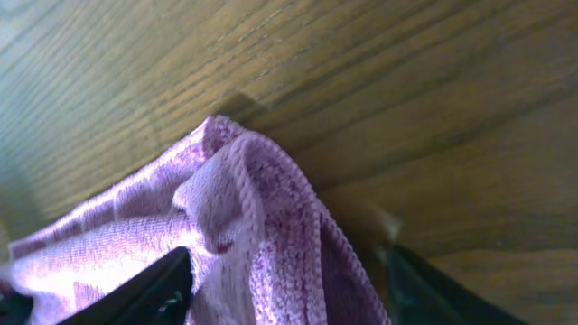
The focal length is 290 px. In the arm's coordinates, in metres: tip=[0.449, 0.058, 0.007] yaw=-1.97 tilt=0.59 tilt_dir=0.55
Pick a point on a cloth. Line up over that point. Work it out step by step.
Cloth: pixel (221, 199)
Spot straight below the gripper: (285, 268)
Error right in the image ≈ -0.016 m
Error up in the image ≈ 0.023 m
Image right, in the arm's axes = (cos(yaw), sin(yaw)) = (cos(-1.97), sin(-1.97)) = (-0.389, -0.921)
Image up, in the arm's axes = (-sin(yaw), cos(yaw)) = (0.921, -0.389)
Move = error right · image right + error up · image up = -0.016 · (-0.389, -0.921) + 0.023 · (0.921, -0.389) = (0.027, 0.006) m
Target = tip + move = (0.449, 0.058) + (0.027, 0.006) = (0.476, 0.064) m
Length of the move = √(0.027² + 0.006²) = 0.028 m
Lined up before moving (within 0.02 m)? 0.028 ≥ 0.02, so no
